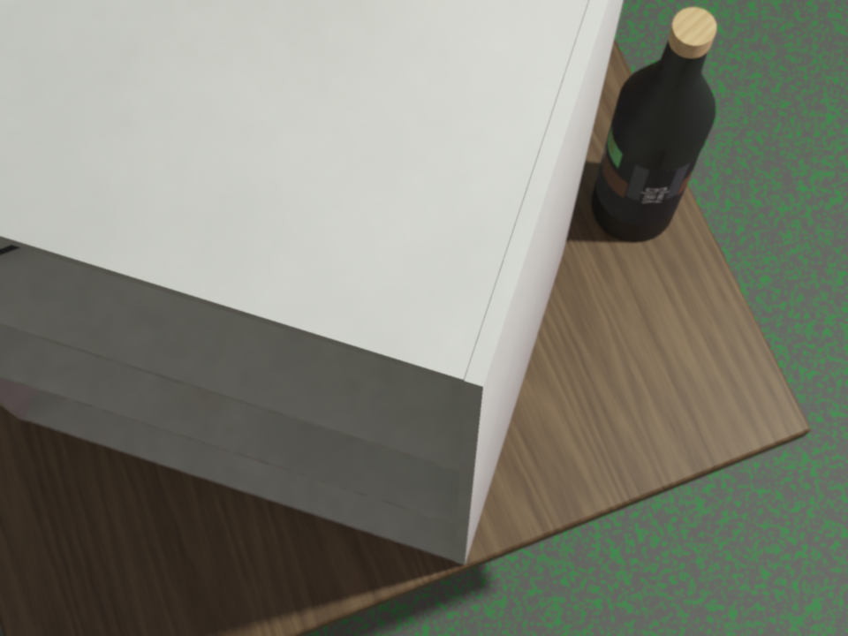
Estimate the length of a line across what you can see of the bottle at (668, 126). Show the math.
Real size ≈ 7.3 cm
Opposite edges: (614, 109), (706, 139)
Size in the image = √((706 − 614)² + (139 − 109)²) = 97 px
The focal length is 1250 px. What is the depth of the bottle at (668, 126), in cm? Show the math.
Depth = focal length × real size ÷ size in the image = 1250 × 7.3 ÷ 97 = 94.1 cm
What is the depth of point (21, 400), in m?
1.063
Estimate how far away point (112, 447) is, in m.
1.073
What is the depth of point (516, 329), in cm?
66.0
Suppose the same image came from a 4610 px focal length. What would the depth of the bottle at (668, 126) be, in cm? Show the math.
Depth = focal length × real size ÷ size in the image = 4610 × 7.3 ÷ 97 = 346.9 cm
